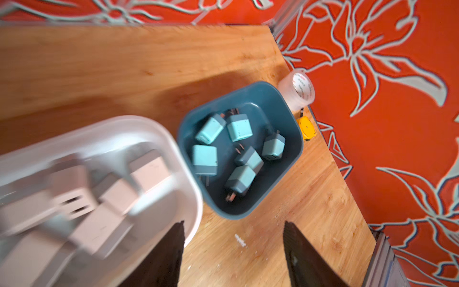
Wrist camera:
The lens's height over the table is two hundred seventy-seven millimetres.
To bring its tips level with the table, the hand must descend one hundred eighty-three millimetres.
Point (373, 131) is ninety-seven millimetres above the table.
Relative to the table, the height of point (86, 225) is thirty millimetres.
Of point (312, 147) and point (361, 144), point (361, 144) is higher.
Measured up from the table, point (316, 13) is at one hundred one millimetres.
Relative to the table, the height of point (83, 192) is fifty-three millimetres.
